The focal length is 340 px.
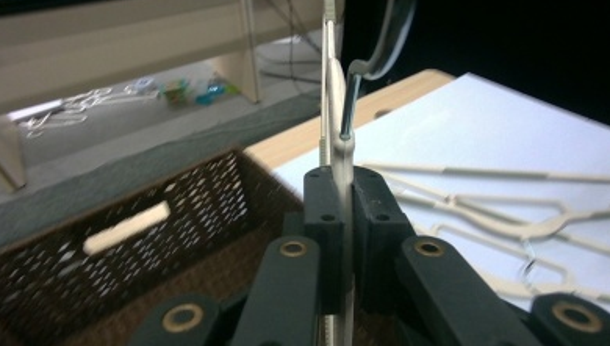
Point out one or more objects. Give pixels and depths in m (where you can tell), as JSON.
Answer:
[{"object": "basket", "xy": [136, 241], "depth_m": 0.342}, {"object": "loose hangers", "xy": [527, 218]}]

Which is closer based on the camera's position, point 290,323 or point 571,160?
point 290,323

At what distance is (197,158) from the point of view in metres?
1.56

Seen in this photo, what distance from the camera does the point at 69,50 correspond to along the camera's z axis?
4.073 ft

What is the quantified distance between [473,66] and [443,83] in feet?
2.00

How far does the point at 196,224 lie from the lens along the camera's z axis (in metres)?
0.38

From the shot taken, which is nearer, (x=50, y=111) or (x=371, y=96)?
(x=371, y=96)

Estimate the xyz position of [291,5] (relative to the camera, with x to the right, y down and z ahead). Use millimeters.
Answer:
(-61, -781, 1576)

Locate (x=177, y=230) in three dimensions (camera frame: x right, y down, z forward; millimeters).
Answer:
(-136, 62, 366)

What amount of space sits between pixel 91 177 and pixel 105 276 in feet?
4.64

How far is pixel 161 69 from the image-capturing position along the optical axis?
1446 mm

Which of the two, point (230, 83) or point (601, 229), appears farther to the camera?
point (230, 83)

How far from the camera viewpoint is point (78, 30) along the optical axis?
1.22 m

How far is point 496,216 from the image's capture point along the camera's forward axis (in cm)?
41.9

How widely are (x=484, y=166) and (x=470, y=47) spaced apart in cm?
84.7

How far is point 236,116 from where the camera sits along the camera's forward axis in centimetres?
178.4

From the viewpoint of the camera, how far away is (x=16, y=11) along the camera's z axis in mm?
1108

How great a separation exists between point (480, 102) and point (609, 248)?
0.32 metres
